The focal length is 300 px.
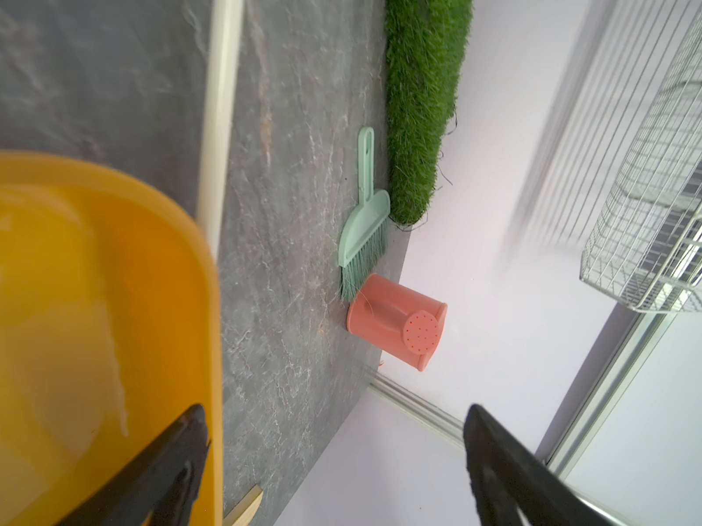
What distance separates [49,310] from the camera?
0.117 metres

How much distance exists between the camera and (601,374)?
0.523 m

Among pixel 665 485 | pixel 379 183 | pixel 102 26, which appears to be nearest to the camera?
pixel 102 26

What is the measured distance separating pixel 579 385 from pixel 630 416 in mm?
71

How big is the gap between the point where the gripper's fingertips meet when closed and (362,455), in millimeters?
628

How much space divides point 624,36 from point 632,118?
100mm

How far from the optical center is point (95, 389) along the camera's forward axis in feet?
0.470

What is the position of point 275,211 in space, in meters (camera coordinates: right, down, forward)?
(-0.059, -0.039, 0.227)

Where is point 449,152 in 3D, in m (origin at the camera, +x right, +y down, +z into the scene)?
(0.176, -0.187, 0.541)

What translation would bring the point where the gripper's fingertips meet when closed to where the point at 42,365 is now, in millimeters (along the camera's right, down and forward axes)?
(-128, -7, 24)

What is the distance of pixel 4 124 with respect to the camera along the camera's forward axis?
0.303 ft

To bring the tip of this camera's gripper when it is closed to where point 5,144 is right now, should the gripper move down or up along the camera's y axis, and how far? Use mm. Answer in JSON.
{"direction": "up", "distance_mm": 87}

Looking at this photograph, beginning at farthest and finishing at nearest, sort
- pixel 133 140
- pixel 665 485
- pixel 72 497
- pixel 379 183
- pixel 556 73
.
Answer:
1. pixel 665 485
2. pixel 556 73
3. pixel 379 183
4. pixel 72 497
5. pixel 133 140

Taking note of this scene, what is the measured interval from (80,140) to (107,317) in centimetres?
7.6

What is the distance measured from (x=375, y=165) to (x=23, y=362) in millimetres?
324

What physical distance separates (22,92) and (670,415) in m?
0.779

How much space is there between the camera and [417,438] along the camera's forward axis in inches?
27.31

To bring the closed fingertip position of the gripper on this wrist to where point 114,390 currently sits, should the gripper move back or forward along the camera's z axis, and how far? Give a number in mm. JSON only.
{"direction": "forward", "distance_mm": 55}

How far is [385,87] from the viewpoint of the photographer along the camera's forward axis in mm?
311

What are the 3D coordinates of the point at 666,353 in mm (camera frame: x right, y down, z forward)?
(467, 126, 472)

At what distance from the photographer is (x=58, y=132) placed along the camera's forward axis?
0.342 ft

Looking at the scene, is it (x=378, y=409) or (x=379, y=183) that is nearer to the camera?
(x=379, y=183)

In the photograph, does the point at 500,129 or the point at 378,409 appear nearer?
the point at 500,129

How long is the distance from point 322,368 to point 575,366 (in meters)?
0.457

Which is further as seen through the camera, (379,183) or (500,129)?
(500,129)

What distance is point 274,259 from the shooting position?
246 millimetres

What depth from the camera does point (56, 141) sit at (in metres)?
0.105
